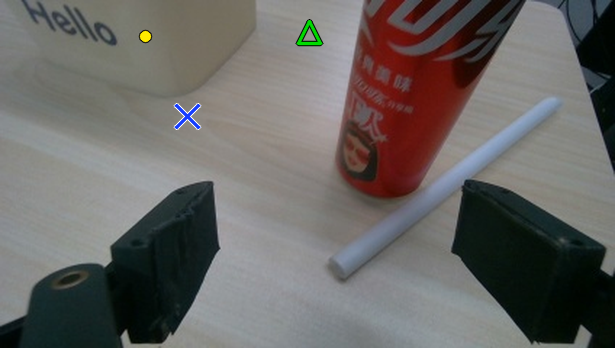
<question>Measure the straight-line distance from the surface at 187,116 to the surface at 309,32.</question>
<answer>Around 6.0 in</answer>
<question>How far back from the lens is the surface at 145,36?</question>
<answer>Around 7.7 in</answer>
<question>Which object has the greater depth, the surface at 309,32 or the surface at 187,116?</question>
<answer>The surface at 309,32</answer>
